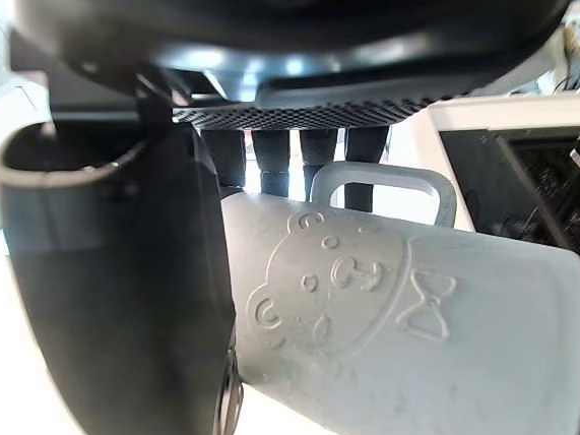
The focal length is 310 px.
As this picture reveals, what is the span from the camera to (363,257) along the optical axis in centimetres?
7.9

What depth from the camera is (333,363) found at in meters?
0.067

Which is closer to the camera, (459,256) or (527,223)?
(459,256)

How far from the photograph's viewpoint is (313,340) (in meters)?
0.070

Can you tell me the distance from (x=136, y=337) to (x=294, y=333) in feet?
0.119

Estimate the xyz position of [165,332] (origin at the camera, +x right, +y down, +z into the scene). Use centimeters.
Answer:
(-2.0, 1.8, 4.9)

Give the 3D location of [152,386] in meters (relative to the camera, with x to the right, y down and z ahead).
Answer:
(-0.022, 0.027, 0.049)

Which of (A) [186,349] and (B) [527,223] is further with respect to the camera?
(B) [527,223]

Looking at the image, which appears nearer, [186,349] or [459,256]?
[186,349]

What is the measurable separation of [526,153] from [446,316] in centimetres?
55.1

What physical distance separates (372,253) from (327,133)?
2.08 inches

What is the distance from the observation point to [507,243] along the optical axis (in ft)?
0.241

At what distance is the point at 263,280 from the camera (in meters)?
0.082

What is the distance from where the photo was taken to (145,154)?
0.044m

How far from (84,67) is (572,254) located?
0.102 metres

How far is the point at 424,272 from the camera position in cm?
7.2

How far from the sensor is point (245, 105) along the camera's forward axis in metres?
0.065
